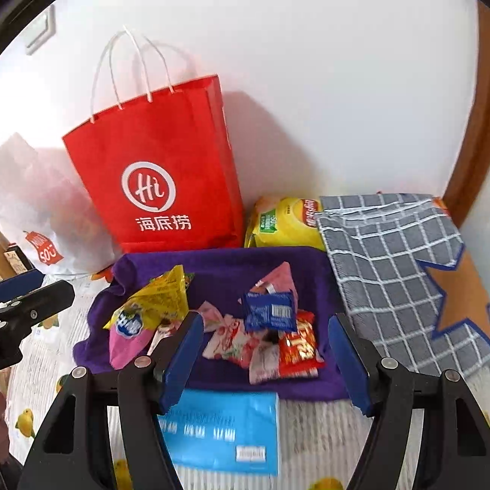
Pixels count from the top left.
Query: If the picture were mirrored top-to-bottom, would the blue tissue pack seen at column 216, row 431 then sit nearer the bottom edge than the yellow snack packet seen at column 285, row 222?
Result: No
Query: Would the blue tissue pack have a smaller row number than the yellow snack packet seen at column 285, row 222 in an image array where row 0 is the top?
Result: No
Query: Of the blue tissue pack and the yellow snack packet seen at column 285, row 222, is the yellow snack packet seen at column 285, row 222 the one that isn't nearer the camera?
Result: Yes
